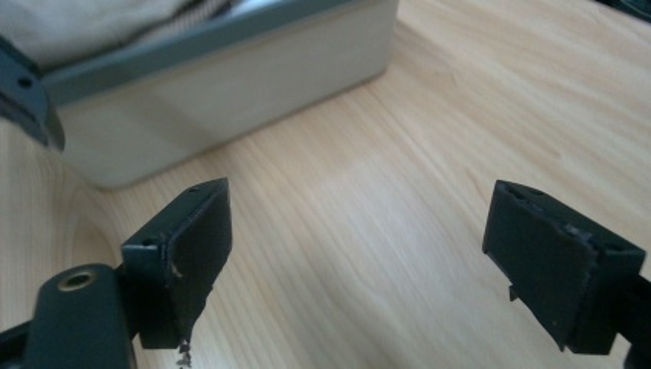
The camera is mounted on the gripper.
Q1. Which one is deeper in the image, pixel (444, 103) or pixel (129, 76)?
A1. Pixel (444, 103).

Q2. So is the bin wall located at (231, 99) further from the camera than 500 mm, would you say? Answer yes or no.
A2. No.

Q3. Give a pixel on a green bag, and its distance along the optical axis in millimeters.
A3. Not found.

